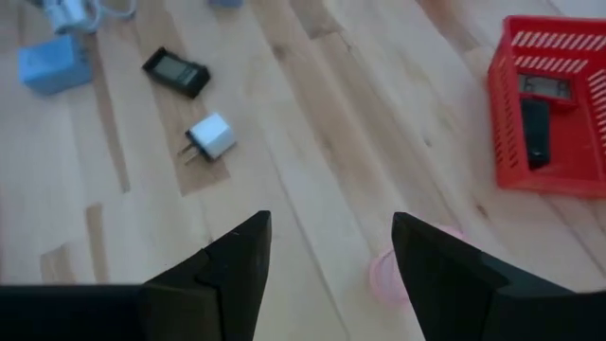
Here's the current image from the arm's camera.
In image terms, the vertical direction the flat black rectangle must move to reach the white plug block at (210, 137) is down.
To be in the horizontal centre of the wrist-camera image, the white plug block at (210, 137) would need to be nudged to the right.
